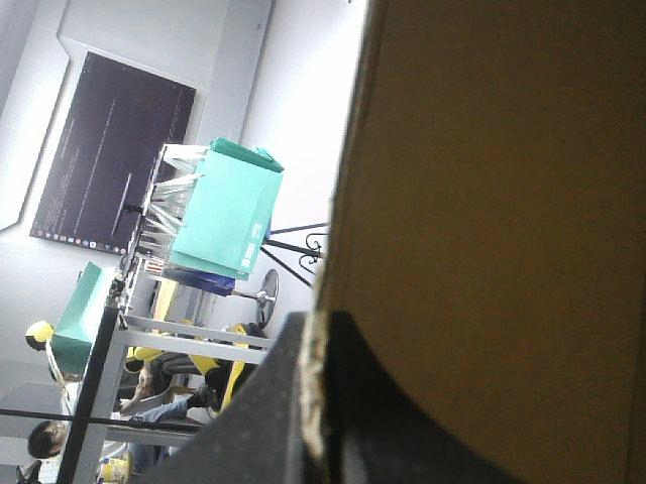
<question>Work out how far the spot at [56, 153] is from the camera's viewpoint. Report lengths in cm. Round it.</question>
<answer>410 centimetres</answer>
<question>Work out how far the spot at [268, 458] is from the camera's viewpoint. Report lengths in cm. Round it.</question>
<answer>6 centimetres</answer>
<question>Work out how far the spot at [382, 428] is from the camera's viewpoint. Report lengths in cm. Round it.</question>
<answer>7 centimetres</answer>
